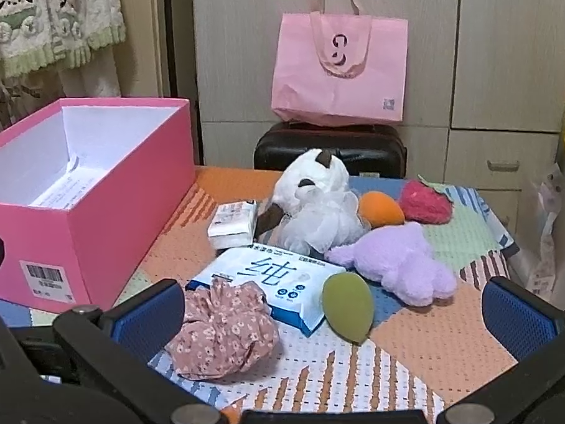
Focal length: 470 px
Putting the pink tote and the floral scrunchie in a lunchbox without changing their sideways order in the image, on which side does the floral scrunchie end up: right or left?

left

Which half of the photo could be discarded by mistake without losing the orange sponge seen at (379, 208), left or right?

left

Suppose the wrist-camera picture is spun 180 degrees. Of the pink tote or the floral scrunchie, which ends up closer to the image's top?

the floral scrunchie

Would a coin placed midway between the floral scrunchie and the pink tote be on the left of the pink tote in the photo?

yes

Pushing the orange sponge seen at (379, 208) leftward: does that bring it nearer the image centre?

yes

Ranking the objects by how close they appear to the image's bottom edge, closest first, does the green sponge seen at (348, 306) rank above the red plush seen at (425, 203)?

yes

